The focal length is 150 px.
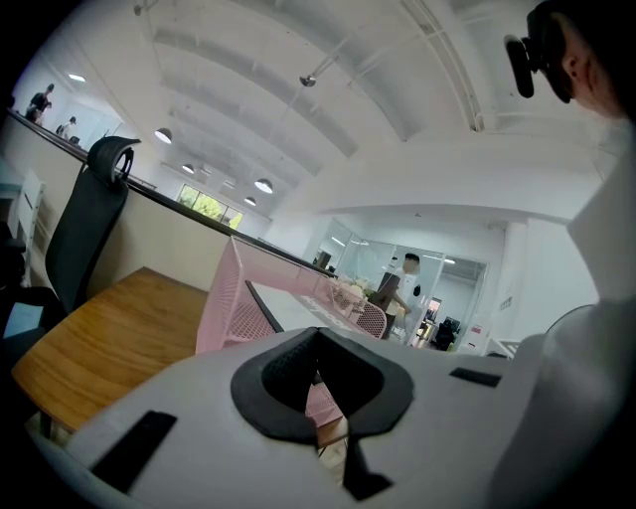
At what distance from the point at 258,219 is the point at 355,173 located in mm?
4000

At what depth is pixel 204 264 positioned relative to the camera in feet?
1.763

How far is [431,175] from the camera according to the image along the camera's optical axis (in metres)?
1.465

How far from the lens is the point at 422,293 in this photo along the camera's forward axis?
275.8 centimetres

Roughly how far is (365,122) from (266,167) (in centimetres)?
306.5

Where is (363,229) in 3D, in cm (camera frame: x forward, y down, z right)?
(424.6, -72.0, 129.3)

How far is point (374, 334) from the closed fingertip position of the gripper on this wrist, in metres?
0.158

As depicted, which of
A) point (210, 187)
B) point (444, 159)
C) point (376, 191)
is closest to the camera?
point (444, 159)

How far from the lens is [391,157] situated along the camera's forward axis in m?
2.095

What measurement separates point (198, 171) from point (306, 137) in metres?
3.955

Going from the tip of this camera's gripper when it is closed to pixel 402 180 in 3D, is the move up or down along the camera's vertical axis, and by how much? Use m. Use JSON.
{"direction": "up", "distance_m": 1.062}

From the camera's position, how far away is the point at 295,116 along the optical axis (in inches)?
93.20

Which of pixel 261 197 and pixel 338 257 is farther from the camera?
pixel 261 197

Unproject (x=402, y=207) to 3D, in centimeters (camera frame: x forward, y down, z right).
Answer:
(174.4, -60.1, 108.4)

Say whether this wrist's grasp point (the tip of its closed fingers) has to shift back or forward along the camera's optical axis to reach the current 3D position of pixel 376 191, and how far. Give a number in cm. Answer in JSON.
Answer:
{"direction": "forward", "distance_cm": 199.6}

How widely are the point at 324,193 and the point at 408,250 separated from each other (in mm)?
2375

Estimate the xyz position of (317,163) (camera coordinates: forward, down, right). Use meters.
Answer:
(3.560, -2.355, -0.037)

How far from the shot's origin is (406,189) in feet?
5.559

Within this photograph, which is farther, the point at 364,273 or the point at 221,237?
the point at 364,273

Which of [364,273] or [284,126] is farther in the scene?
[364,273]

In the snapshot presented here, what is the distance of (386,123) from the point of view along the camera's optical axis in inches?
74.60

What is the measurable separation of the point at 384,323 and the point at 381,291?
1.439 metres

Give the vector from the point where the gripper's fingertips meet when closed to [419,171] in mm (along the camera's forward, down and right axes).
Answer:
(1505, -1142, 1324)

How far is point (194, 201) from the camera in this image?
414.6 cm

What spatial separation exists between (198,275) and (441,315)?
4612 millimetres

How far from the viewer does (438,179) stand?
1385 millimetres

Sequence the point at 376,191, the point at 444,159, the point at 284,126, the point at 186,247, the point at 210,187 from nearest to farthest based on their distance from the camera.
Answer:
the point at 186,247 < the point at 444,159 < the point at 376,191 < the point at 284,126 < the point at 210,187
